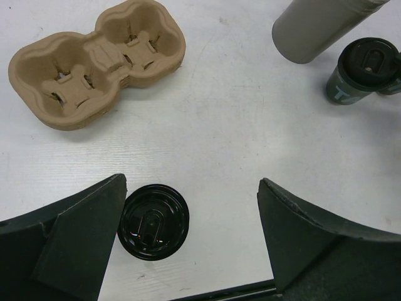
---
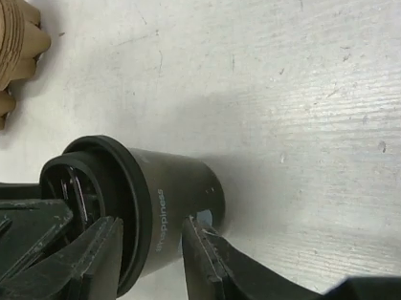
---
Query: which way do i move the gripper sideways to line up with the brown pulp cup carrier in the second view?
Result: Left.
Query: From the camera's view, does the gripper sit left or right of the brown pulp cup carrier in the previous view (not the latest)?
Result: Right.
